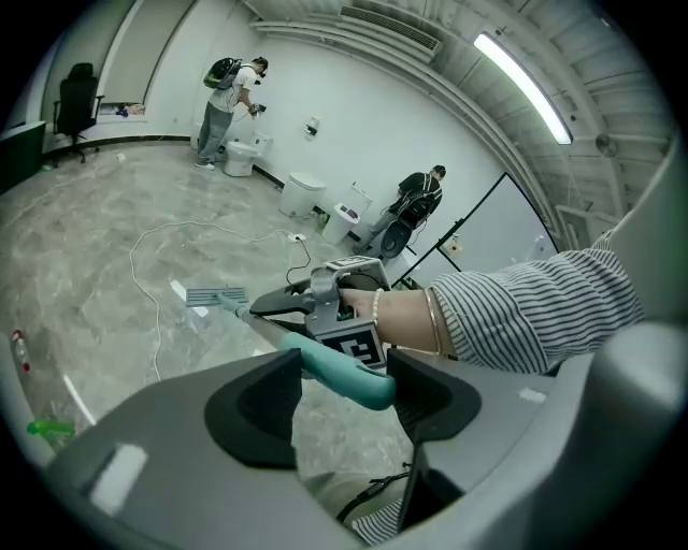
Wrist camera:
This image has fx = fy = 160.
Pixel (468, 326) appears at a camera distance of 0.1 metres.
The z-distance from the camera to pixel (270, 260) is 1.2 metres.
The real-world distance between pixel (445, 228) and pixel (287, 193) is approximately 2.3 metres.
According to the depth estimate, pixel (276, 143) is 2.1 metres from the camera.
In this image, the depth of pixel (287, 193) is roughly 1.7 metres.
